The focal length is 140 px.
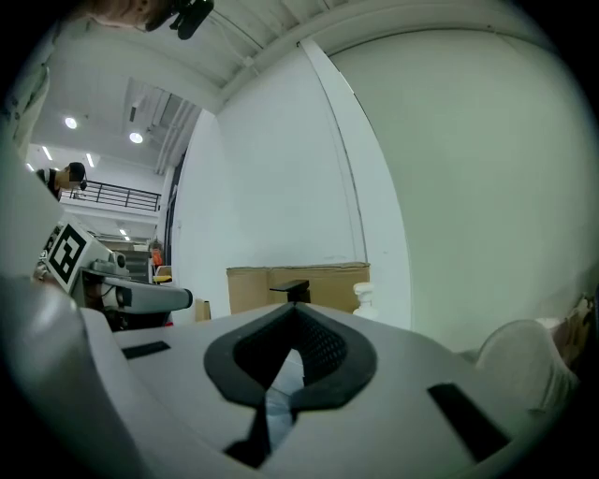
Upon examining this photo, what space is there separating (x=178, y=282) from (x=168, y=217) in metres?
3.32

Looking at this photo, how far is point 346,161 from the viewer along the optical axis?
0.37 meters

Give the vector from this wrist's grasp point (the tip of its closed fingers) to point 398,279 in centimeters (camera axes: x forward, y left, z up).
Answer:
(15.8, -22.5, -4.0)

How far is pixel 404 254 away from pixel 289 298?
0.28m

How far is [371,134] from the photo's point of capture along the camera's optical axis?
0.31 m

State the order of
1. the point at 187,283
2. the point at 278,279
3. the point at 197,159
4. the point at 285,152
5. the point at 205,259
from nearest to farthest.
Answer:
1. the point at 278,279
2. the point at 285,152
3. the point at 205,259
4. the point at 187,283
5. the point at 197,159

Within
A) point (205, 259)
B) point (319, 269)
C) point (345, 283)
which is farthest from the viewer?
point (205, 259)

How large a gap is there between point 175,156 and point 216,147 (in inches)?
189.23

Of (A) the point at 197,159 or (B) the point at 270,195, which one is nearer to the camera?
(B) the point at 270,195

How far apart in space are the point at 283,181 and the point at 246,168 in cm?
29.5

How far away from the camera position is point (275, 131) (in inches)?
22.72

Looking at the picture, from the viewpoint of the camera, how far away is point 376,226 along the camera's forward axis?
30.2 centimetres

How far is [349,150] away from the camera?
1.139ft

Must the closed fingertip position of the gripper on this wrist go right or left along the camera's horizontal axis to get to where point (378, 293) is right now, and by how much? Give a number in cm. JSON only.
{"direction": "right", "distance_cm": 18.9}

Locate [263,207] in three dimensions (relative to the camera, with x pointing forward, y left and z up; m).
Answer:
(0.561, 0.142, 0.122)

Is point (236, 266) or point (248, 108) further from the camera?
point (248, 108)

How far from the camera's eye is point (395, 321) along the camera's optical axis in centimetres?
25.4

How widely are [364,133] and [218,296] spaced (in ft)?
3.28

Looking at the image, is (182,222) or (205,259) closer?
(205,259)

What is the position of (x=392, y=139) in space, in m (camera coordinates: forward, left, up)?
(0.400, -0.345, 0.356)

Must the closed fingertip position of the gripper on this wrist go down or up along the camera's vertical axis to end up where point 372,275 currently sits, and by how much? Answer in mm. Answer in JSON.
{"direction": "down", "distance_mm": 35}

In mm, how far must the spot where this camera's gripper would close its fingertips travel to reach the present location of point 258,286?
425

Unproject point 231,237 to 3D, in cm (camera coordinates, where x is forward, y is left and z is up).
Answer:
(68.0, 33.9, -0.1)

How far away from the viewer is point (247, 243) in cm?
59.9

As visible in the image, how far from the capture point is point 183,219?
1319 mm

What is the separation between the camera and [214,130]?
114.0 cm

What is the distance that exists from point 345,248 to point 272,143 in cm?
56.2
